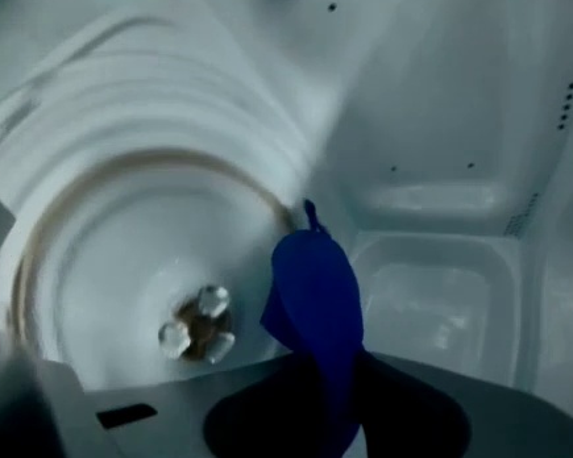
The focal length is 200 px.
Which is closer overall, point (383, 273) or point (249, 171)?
point (249, 171)

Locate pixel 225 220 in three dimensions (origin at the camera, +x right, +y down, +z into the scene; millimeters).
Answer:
(-35, -5, 119)

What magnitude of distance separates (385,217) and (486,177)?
103 millimetres

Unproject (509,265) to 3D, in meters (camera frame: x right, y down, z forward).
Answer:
(0.194, 0.027, 0.105)

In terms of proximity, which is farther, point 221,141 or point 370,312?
point 370,312

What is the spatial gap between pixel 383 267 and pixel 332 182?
4.34 inches

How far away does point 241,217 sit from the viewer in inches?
4.90

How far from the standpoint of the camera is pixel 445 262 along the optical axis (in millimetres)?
156

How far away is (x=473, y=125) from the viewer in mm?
87

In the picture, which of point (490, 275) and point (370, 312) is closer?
point (490, 275)

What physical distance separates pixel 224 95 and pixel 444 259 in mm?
225

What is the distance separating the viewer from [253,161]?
12.3 centimetres

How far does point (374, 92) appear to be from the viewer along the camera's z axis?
0.366 feet

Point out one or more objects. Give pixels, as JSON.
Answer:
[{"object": "dark blue fabric cloth", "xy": [319, 307]}, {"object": "round clear glass turntable plate", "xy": [113, 267]}]

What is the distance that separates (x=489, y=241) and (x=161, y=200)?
24.7 centimetres

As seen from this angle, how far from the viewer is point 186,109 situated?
0.092 m

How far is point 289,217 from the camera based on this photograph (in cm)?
14.5

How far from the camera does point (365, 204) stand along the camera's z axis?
7.46 inches
